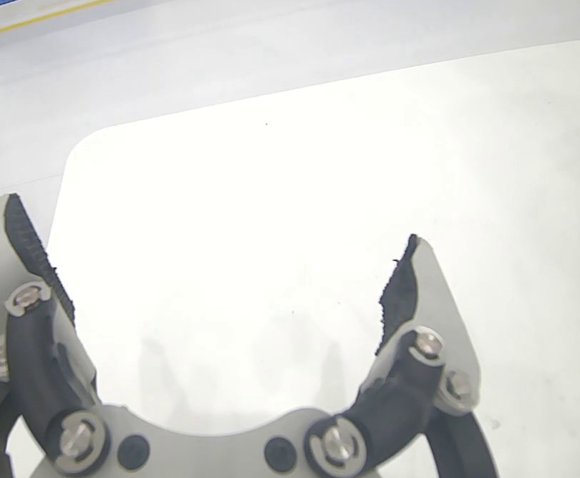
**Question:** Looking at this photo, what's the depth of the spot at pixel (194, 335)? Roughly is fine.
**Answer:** 24 cm from the camera.

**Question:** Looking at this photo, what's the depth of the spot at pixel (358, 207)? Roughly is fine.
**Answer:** 31 cm from the camera.

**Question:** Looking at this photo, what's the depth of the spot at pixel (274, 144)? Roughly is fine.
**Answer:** 35 cm from the camera.

